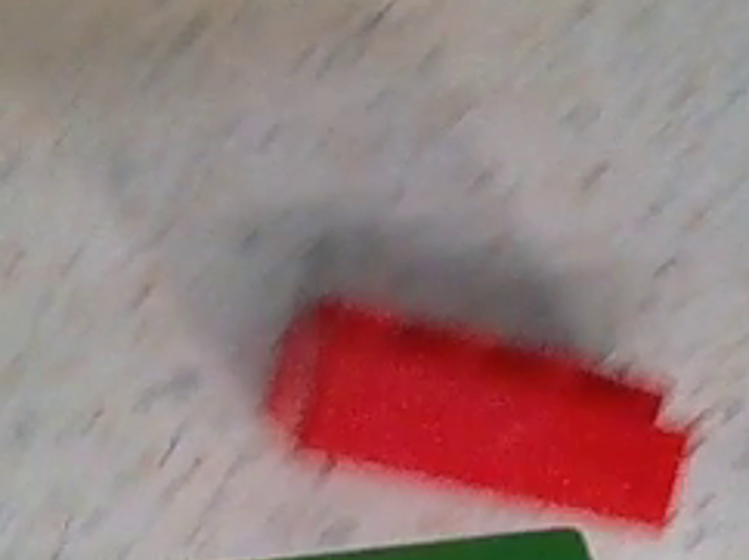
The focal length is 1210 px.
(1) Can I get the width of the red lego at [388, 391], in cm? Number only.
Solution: 2.3
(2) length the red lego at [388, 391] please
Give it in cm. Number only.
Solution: 6.8
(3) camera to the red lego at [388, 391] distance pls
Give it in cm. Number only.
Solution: 18.1
